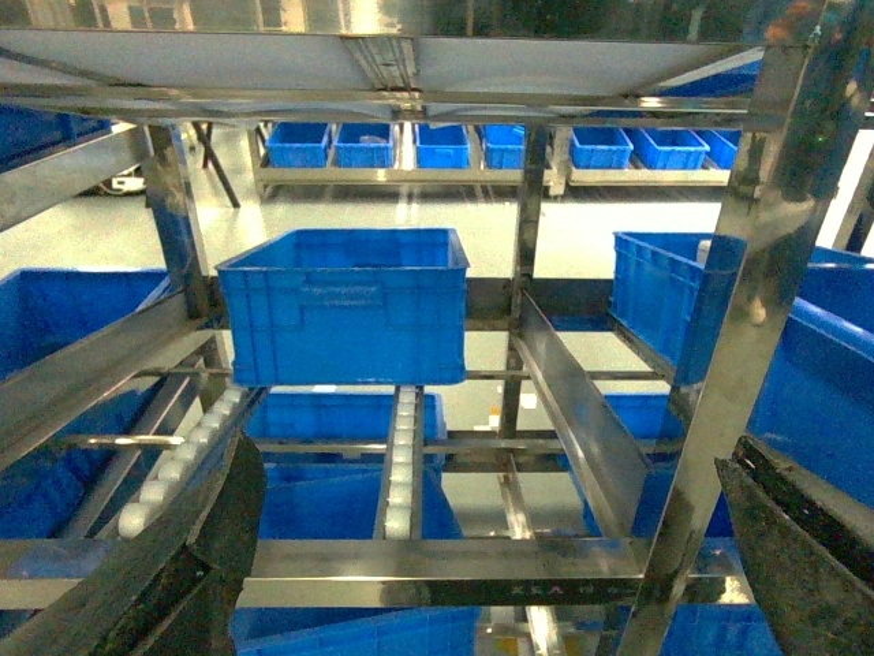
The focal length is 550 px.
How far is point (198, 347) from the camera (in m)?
1.10
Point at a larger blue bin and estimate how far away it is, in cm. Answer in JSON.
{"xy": [295, 416], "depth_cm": 128.0}
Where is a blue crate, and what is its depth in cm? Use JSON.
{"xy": [329, 306], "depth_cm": 70.1}
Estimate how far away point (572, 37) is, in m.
0.25
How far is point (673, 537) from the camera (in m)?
0.41
